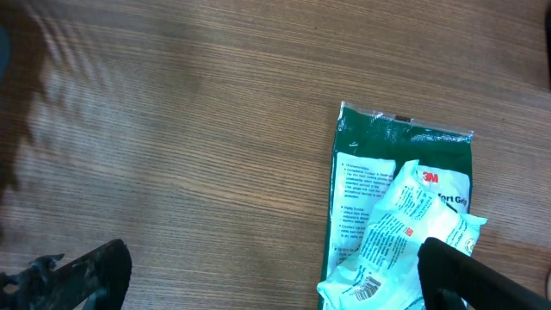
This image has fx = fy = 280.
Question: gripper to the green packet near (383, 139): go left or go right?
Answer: Confirmed: right.

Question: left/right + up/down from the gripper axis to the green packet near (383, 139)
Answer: It's 0.096 meters right and 0.024 meters down in the gripper's frame.

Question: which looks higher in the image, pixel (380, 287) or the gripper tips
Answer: The gripper tips are higher in the image.

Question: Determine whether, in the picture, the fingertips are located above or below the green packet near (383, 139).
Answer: The fingertips appear below the green packet near (383, 139) in the picture.

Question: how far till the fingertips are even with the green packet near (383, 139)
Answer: 0.160 meters from the fingertips.

